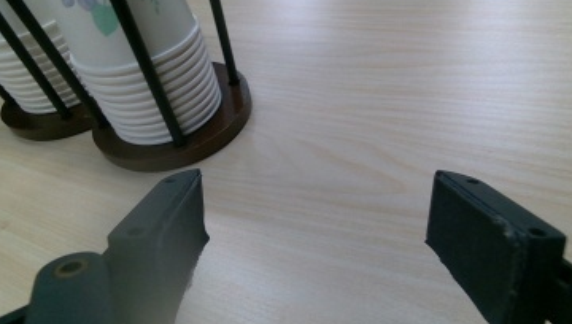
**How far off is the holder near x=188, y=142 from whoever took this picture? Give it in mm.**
202 millimetres

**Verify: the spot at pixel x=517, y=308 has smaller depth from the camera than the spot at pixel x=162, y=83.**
yep

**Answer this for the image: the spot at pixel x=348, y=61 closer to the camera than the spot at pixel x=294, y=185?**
nope

